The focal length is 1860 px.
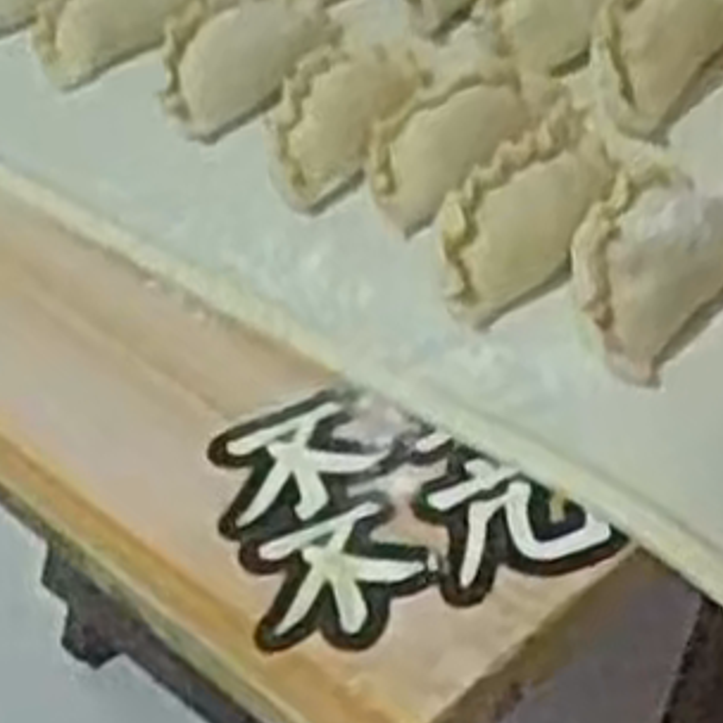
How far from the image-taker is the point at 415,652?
35.0cm

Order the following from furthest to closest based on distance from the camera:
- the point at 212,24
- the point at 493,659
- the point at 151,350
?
the point at 212,24 → the point at 151,350 → the point at 493,659

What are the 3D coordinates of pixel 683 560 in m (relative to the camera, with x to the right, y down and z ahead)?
(0.062, 0.038, 0.356)

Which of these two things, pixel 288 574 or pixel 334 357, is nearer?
pixel 288 574

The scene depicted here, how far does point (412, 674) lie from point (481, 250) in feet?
0.36

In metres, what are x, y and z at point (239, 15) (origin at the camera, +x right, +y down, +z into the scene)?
(-0.032, -0.091, 0.498)

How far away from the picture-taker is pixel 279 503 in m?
0.39

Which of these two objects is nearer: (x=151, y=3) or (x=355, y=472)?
(x=355, y=472)

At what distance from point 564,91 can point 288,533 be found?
5.90 inches

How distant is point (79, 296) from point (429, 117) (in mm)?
94

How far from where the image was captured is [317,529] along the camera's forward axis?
1.249ft

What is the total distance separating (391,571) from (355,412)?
4.8 cm

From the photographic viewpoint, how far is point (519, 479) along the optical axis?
14.87 inches

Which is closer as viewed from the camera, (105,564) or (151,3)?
(105,564)

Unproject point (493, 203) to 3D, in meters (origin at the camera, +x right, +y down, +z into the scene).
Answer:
(0.030, -0.036, 0.420)

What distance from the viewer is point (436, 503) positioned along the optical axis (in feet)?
1.25

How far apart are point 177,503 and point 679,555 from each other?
10.7 cm

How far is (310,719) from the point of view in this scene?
34.2 cm

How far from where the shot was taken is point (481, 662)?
13.59 inches

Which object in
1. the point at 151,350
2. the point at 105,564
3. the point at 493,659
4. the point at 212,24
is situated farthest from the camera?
the point at 212,24

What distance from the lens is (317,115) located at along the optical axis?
0.47 meters

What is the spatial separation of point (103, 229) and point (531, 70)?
0.375 ft

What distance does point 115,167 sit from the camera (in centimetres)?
49.5
